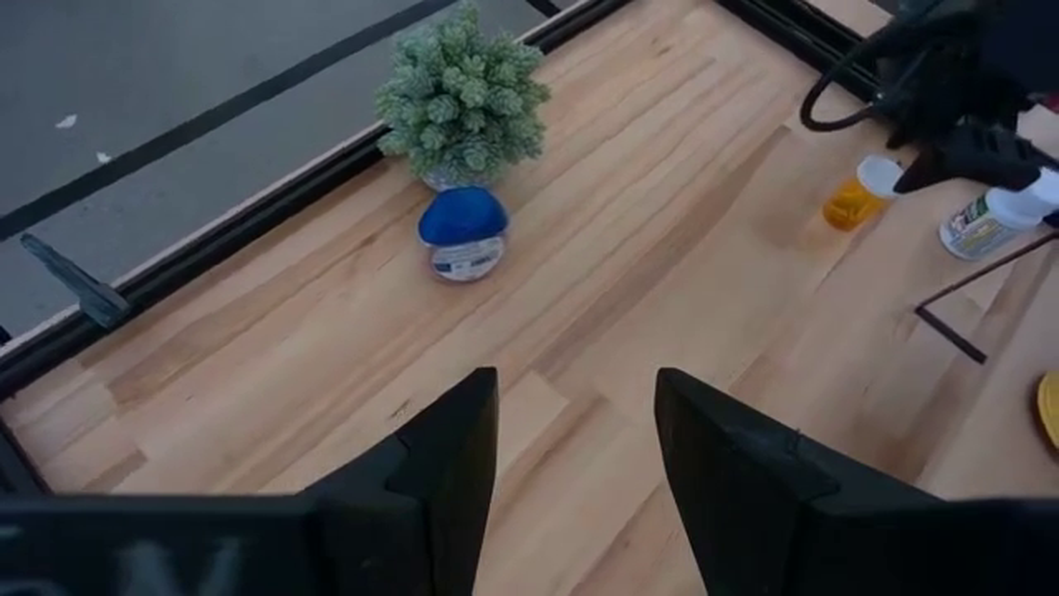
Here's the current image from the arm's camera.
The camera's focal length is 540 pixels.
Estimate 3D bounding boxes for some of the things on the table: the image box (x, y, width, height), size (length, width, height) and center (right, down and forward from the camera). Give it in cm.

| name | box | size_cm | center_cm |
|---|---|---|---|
| blue dental floss container | [419, 187, 89, 94] | [6.5, 4.0, 9.3] | [-5.4, -4.3, 44.1] |

